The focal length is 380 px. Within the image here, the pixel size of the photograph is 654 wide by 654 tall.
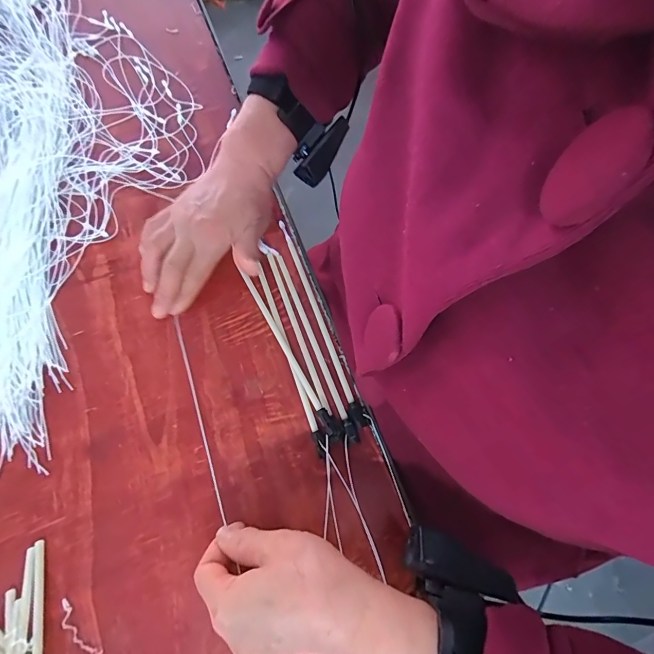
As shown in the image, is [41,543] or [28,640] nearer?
[28,640]

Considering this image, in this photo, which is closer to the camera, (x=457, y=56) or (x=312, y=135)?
(x=457, y=56)

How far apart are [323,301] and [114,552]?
0.27 metres

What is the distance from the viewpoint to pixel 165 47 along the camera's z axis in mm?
502

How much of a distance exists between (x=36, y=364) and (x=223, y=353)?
0.16 meters

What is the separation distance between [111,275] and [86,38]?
34.9 centimetres

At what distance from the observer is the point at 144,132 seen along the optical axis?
1.479ft

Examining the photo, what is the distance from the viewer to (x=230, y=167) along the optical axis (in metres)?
0.35

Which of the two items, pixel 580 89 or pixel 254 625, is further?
pixel 254 625

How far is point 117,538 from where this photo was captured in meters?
0.30

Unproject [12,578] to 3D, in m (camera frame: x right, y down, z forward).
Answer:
(-0.237, 0.189, 0.285)

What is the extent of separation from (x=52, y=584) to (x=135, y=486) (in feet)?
0.28

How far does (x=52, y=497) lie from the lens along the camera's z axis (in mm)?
306

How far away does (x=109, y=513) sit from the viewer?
305 mm

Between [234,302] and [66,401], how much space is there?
0.17m

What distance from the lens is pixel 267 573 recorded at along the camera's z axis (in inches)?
9.05

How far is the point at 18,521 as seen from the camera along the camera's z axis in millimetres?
299

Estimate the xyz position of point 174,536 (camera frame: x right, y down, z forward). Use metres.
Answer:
(-0.122, 0.166, 0.303)

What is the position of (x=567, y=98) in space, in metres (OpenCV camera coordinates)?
(0.087, -0.083, 0.141)

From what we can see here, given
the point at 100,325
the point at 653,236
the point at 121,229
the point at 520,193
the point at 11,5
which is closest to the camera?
the point at 653,236

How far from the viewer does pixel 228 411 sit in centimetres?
34.0

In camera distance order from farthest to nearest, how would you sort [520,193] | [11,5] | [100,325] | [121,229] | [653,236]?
[11,5] → [121,229] → [100,325] → [520,193] → [653,236]

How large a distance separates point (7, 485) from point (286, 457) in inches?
8.86
